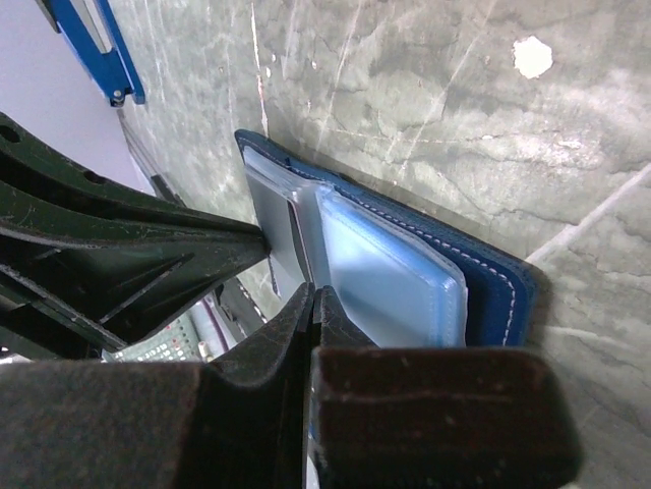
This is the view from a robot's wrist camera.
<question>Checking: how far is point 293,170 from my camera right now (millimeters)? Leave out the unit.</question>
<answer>152</answer>
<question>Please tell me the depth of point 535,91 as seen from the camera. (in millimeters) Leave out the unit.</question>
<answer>73</answer>
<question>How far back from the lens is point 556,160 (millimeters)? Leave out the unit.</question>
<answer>75</answer>
